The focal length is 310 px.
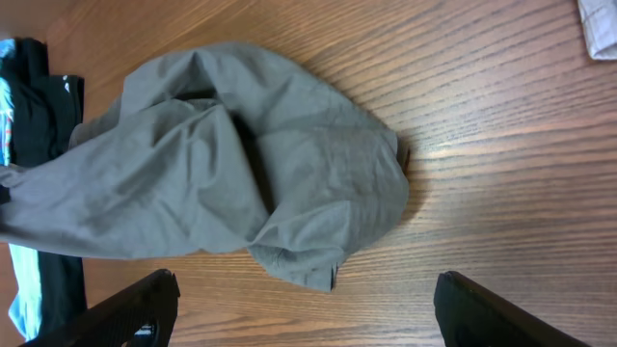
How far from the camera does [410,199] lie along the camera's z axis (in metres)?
0.286

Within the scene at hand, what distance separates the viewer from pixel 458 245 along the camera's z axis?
268mm

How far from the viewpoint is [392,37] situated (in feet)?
0.937

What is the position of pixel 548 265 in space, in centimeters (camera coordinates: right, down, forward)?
(18.6, 7.2, 23.8)

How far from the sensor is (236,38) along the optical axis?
1.231 ft

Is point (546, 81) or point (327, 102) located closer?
point (546, 81)

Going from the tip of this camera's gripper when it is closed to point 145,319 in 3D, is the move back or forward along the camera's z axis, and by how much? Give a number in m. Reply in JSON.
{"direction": "back", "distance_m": 0.018}

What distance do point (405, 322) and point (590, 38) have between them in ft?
0.868

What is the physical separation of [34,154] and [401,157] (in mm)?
675

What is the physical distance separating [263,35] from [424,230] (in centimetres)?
27.1

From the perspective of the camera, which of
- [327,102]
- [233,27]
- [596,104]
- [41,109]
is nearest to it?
[596,104]

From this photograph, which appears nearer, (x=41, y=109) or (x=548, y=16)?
(x=548, y=16)

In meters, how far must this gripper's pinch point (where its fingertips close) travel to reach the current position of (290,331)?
0.303

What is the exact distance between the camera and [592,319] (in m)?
0.227

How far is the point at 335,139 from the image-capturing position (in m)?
0.284

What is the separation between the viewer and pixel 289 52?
0.340 m

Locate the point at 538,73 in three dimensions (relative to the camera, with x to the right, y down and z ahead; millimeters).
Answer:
(176, -75, 234)

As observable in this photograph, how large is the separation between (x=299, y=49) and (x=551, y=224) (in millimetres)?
277

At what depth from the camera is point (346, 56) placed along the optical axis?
30.9 cm

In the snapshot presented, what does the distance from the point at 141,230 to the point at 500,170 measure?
337mm

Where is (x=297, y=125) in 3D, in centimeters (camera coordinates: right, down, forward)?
(-0.8, -4.6, 31.0)

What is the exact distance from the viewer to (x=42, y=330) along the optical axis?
0.607m

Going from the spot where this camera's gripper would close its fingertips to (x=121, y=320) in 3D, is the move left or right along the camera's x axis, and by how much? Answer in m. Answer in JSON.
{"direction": "left", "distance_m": 0.040}

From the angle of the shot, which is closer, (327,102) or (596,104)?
(596,104)

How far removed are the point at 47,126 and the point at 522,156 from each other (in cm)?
74.1

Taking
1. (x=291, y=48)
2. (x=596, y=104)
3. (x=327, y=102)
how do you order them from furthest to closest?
(x=291, y=48)
(x=327, y=102)
(x=596, y=104)

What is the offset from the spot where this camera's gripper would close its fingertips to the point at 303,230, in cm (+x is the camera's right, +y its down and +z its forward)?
(-0.2, 1.3, 16.1)
